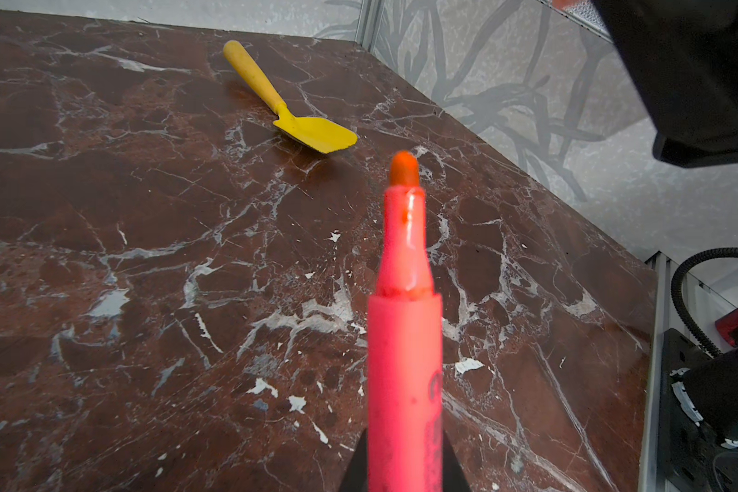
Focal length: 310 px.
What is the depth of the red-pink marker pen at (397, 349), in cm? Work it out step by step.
Physical size ≈ 1.4 cm
Edge pixels: (368, 349), (441, 349)
Apparent size = 441 − 368 = 73 px
Depth = focal length × physical size ÷ apparent size = 310 × 1.4 ÷ 73 = 5.9 cm
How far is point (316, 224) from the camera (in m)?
0.286
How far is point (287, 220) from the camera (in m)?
0.277
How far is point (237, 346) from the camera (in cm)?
19.7
